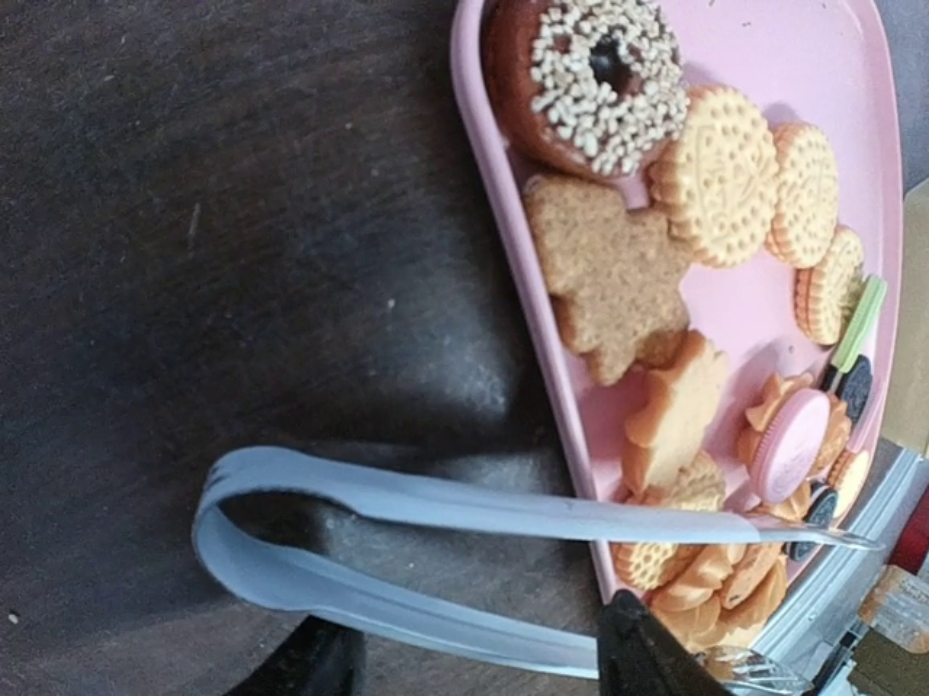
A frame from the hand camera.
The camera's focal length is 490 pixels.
Would telling the robot to swing its gripper rightward in the camera frame send it toward it or away from it, with respect to the tan ridged cookie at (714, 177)? toward it
Should the camera pan left to bring the tan ridged cookie to the centre of the shot? no
